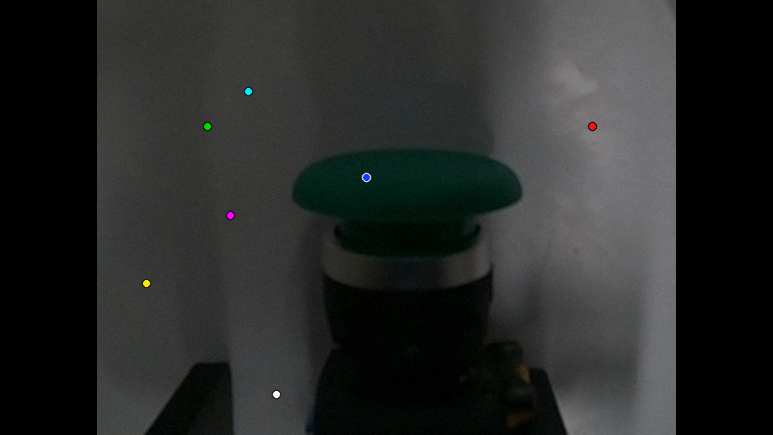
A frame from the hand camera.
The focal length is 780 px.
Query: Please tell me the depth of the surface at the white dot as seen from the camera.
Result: ~0.164m
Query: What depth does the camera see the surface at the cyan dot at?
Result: ~0.151m
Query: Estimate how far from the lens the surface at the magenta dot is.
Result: ~0.157m
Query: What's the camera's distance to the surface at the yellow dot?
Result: ~0.161m
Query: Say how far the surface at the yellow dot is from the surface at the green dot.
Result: ~0.034m
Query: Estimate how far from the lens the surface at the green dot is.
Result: ~0.153m
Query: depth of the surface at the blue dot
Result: ~0.131m
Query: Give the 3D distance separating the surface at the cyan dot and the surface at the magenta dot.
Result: ~0.025m
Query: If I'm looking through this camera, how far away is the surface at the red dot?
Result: ~0.149m
